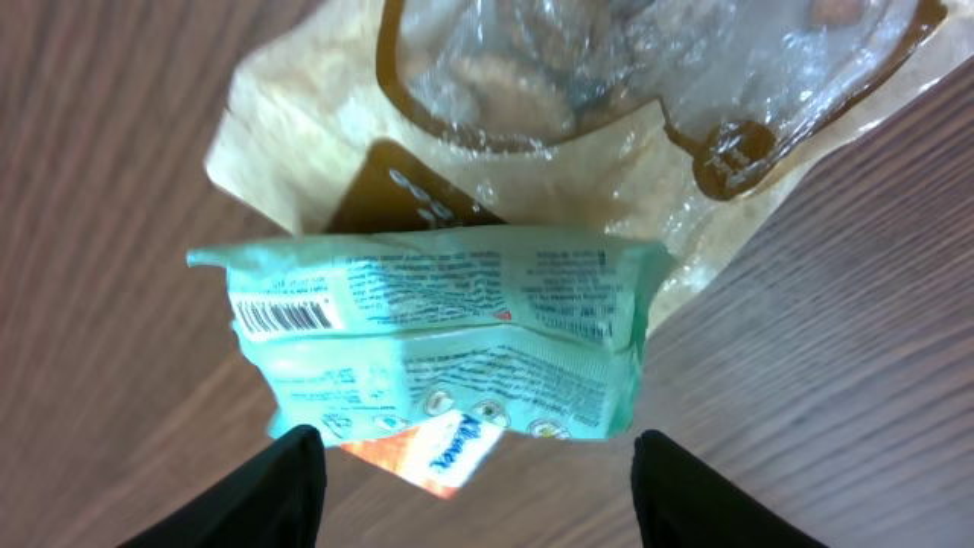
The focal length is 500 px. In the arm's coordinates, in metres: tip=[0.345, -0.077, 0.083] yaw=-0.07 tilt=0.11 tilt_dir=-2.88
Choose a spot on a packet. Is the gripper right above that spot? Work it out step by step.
Packet: pixel (407, 326)
Going straight down, the gripper lands at: (495, 355)
Offset right in the image ≈ -0.023 m
Offset up in the image ≈ 0.007 m
Image right, in the arm's axes = (cos(yaw), sin(yaw)) = (cos(-0.07), sin(-0.07)) = (0.998, -0.070)
Image up, in the arm's axes = (-sin(yaw), cos(yaw)) = (0.070, 0.998)
Move = offset right * image right + offset up * image up = -0.023 * (0.998, -0.070) + 0.007 * (0.070, 0.998) = (-0.022, 0.009) m
Target = tip + move = (0.345, -0.077) + (-0.022, 0.009) = (0.323, -0.068) m
Distance to move = sqrt((-0.022)^2 + 0.009^2) = 0.024 m
Lined up (within 0.02 m)? 0.024 >= 0.02, so no
